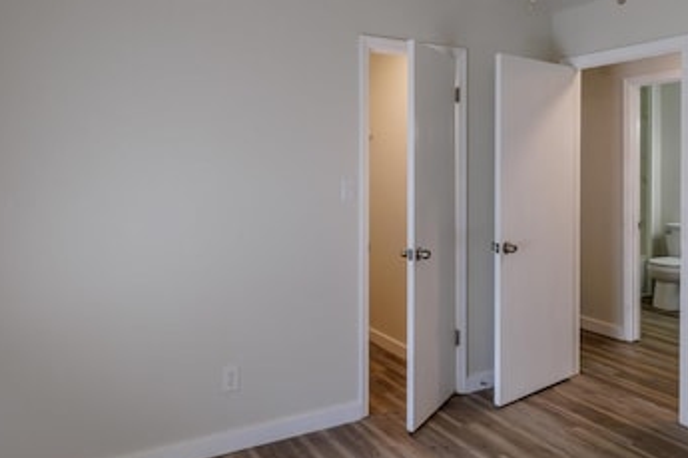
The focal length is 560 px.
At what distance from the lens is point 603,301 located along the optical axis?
4566 mm

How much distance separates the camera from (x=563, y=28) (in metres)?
3.57

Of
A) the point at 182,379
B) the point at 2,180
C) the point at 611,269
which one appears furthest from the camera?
the point at 611,269

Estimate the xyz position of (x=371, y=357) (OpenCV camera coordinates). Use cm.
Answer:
(22, 93, 425)

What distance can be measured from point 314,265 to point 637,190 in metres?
2.82

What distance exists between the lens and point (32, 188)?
2379 millimetres

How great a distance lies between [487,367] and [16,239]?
274cm

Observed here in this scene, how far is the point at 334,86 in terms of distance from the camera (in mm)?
2953

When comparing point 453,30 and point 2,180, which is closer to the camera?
point 2,180

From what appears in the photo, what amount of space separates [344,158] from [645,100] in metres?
3.86

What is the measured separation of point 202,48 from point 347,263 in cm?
135

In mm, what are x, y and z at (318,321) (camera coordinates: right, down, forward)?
(-129, 480, 3069)

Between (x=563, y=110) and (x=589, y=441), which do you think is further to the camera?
(x=563, y=110)

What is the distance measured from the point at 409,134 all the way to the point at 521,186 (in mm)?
842

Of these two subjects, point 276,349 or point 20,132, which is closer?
point 20,132

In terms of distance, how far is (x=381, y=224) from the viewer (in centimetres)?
434

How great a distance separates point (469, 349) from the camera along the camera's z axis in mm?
3564

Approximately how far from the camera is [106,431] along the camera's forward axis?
8.63 ft

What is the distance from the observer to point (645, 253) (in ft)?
17.8

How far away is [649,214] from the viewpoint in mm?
5426

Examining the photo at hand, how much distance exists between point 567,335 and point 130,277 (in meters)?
2.69

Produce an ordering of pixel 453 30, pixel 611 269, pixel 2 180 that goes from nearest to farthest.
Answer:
1. pixel 2 180
2. pixel 453 30
3. pixel 611 269

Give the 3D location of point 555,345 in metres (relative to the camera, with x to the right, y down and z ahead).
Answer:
(1.36, 0.73, 3.60)
